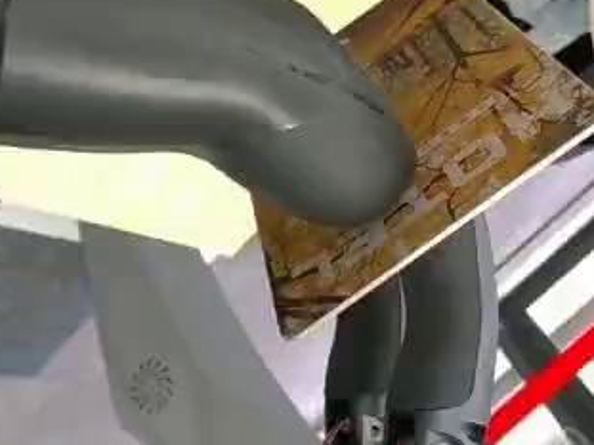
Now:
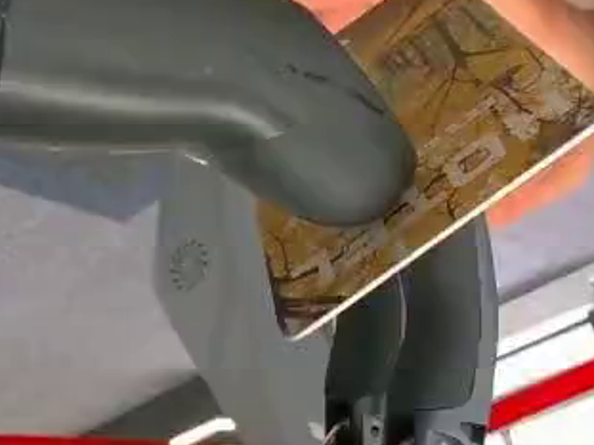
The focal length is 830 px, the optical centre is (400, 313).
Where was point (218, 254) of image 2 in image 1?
[156, 371]
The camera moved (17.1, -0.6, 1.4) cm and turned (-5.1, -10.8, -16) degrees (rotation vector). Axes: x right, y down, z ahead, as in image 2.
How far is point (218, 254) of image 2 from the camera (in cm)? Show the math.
Match in image 1: (156, 371)
Lens distortion: small
Corrected for the turn = (156, 371) rotated by (5.1, 10.8, 16) degrees = (321, 251)
Disparity in x = 321 - 218 = 103 px
Pixels from centre = 321 - 400 = -79 px
Depth = (focal length * move right - pixels from centre * move ahead) / disparity = (830 * 17.1 - (-79) * 1.4) / 103 = (14193 - (-110.6)) / 103 = 14303.6 / 103 = 138.9 cm
